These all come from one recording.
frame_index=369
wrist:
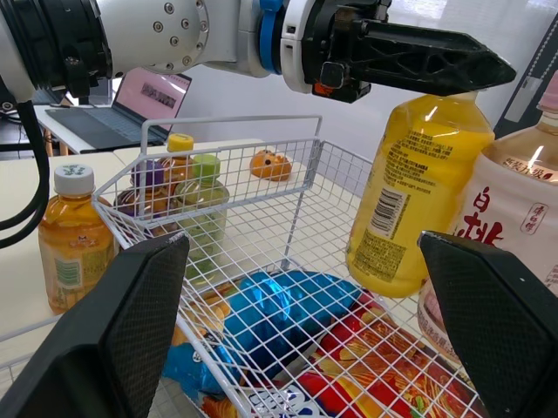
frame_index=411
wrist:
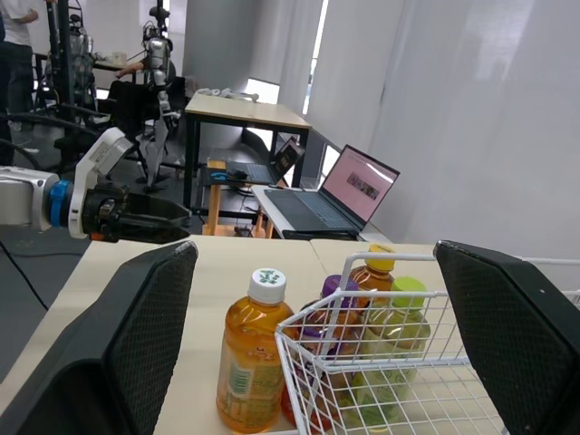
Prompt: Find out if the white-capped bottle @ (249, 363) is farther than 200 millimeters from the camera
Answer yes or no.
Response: Yes.

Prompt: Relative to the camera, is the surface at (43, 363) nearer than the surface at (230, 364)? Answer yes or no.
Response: Yes.

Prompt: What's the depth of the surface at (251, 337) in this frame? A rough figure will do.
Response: 293 millimeters.

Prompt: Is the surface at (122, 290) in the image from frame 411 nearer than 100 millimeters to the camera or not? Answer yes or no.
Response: Yes.

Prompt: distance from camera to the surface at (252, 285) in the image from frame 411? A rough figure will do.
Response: 295 millimeters.

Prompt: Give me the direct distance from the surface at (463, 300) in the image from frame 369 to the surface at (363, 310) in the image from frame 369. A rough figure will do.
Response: 236 millimeters.

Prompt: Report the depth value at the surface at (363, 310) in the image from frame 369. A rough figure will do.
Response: 306 millimeters.

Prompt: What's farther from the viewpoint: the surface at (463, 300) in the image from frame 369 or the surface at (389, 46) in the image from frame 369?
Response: The surface at (389, 46) in the image from frame 369.

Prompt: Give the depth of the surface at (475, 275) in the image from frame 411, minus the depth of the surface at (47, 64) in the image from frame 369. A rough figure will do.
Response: -87 millimeters.

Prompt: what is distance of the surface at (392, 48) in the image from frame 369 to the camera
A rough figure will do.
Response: 165 millimeters.

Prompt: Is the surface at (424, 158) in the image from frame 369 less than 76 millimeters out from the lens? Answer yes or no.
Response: No.

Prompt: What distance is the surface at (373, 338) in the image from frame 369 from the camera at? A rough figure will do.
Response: 280 millimeters.

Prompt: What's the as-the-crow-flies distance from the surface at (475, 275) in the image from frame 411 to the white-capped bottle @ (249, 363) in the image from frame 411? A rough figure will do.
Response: 253 millimeters.

